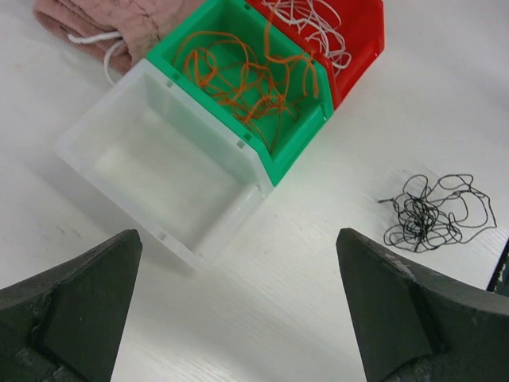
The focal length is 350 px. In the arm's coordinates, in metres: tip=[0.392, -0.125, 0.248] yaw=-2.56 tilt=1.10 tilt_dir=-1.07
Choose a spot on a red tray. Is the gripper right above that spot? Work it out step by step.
Red tray: at (359, 32)
Spot straight below the gripper: (211, 252)
Error right in the picture ≈ 0.184 m
Error up in the picture ≈ 0.271 m
Picture right, in the arm's axes = (cos(yaw), sin(yaw)) = (cos(-2.56), sin(-2.56)) = (-0.836, -0.549)
Picture up, in the arm's axes = (-sin(yaw), cos(yaw)) = (0.549, -0.836)
Move = error right × picture right + error up × picture up = 0.184 × (-0.836, -0.549) + 0.271 × (0.549, -0.836) = (-0.005, -0.328) m
Target = tip + move = (0.392, -0.125) + (-0.005, -0.328) = (0.387, -0.453) m
Distance to move = √((-0.005)² + (-0.328)²) = 0.328 m
Lined up (within 0.02 m)? 0.328 ≥ 0.02, so no
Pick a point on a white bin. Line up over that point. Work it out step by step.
White bin: at (149, 146)
Spot straight below the gripper: (211, 252)
Error right in the picture ≈ -0.068 m
Error up in the picture ≈ 0.118 m
Picture right, in the arm's axes = (cos(yaw), sin(yaw)) = (cos(-2.56), sin(-2.56)) = (-0.836, -0.549)
Picture up, in the arm's axes = (-sin(yaw), cos(yaw)) = (0.549, -0.836)
Move = error right × picture right + error up × picture up = -0.068 × (-0.836, -0.549) + 0.118 × (0.549, -0.836) = (0.122, -0.061) m
Target = tip + move = (0.392, -0.125) + (0.122, -0.061) = (0.514, -0.186) m
Distance to move = √(0.122² + (-0.061)²) = 0.136 m
Lined up before moving (within 0.02 m)? 0.136 ≥ 0.02, so no
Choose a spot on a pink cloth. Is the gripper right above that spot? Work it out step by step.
Pink cloth: at (144, 19)
Spot straight below the gripper: (211, 252)
Error right in the picture ≈ -0.073 m
Error up in the picture ≈ 0.237 m
Picture right, in the arm's axes = (cos(yaw), sin(yaw)) = (cos(-2.56), sin(-2.56)) = (-0.836, -0.549)
Picture up, in the arm's axes = (-sin(yaw), cos(yaw)) = (0.549, -0.836)
Move = error right × picture right + error up × picture up = -0.073 × (-0.836, -0.549) + 0.237 × (0.549, -0.836) = (0.191, -0.158) m
Target = tip + move = (0.392, -0.125) + (0.191, -0.158) = (0.583, -0.283) m
Distance to move = √(0.191² + (-0.158)²) = 0.248 m
Lined up (within 0.02 m)? 0.248 ≥ 0.02, so no
